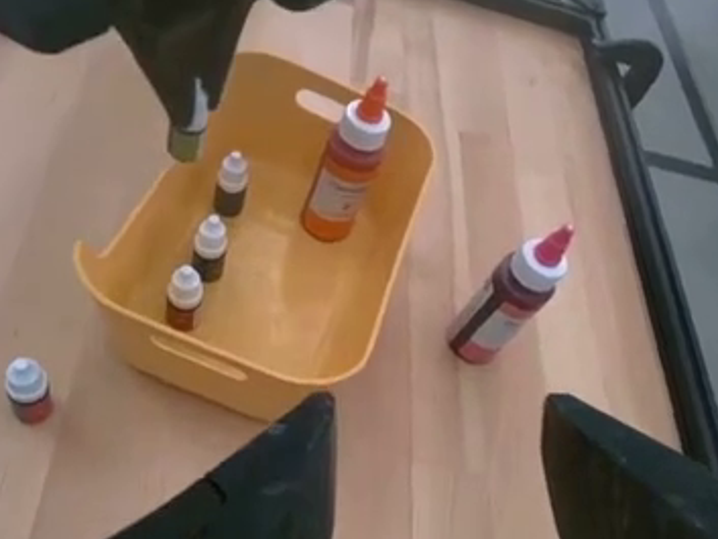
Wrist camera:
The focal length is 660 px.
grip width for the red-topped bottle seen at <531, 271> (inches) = 1.3
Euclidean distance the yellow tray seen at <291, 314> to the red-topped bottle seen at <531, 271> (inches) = 5.6
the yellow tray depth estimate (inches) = 15.7
